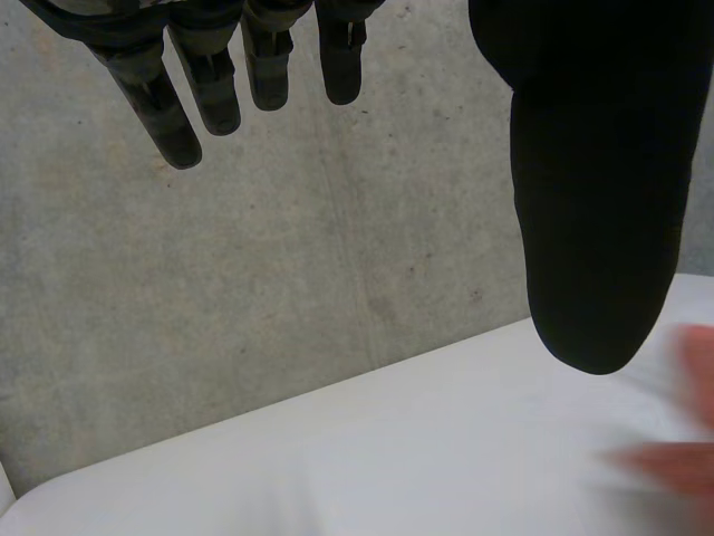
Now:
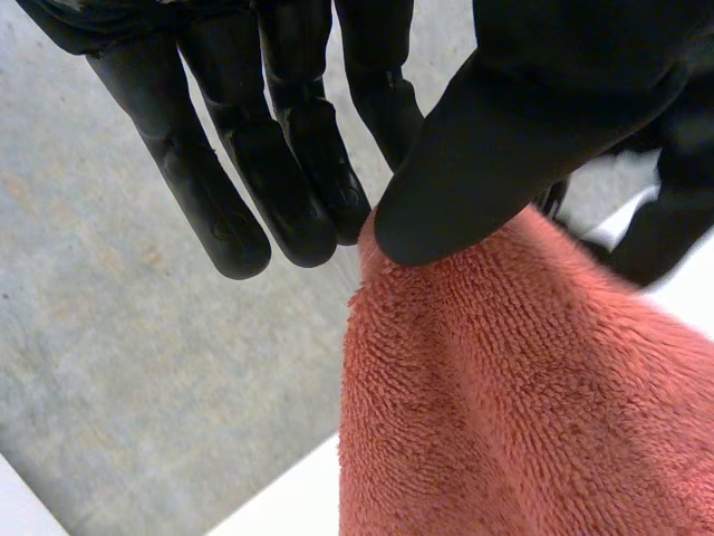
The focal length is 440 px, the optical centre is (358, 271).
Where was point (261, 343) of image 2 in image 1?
[238, 288]
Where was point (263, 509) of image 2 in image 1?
[183, 451]
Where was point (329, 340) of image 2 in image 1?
[305, 309]
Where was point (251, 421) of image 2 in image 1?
[201, 361]
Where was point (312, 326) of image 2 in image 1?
[294, 290]
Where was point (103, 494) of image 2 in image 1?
[28, 381]
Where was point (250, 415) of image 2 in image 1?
[202, 355]
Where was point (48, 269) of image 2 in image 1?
[49, 137]
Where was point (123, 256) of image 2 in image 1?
[130, 152]
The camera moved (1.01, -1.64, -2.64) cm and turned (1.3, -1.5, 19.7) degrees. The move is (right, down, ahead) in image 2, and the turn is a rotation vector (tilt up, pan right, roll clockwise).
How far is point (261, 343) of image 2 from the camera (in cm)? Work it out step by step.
Match in image 1: (238, 288)
Lens distortion: small
Corrected for the turn = (238, 288) rotated by (-1.3, 1.5, -19.7) degrees = (264, 335)
Disparity in y = 335 - 343 = -8 px, too small to triangulate
Depth by eye ≈ 71.6 cm
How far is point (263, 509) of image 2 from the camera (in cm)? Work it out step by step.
Match in image 1: (183, 451)
Lens distortion: small
Corrected for the turn = (183, 451) rotated by (-1.3, 1.5, -19.7) degrees = (267, 508)
Disparity in x = 267 - 263 = 4 px, too small to triangulate
Depth by eye ≈ 65.3 cm
